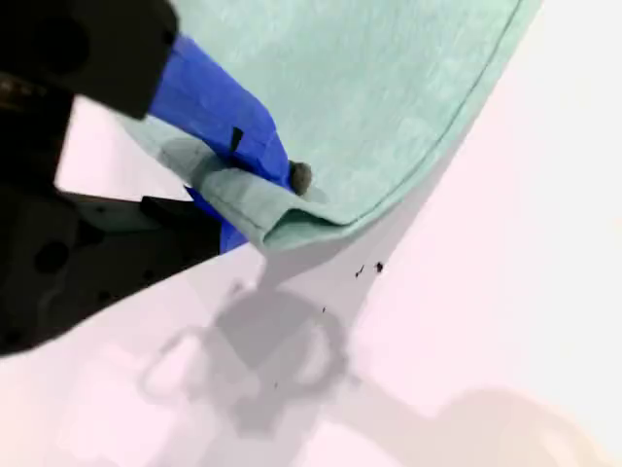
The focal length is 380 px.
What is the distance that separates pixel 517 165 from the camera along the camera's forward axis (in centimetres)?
9.5

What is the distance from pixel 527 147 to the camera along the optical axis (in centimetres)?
9.4

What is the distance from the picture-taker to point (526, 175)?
9.3 centimetres

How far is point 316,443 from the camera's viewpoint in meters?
0.112

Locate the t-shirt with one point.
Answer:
(389, 87)
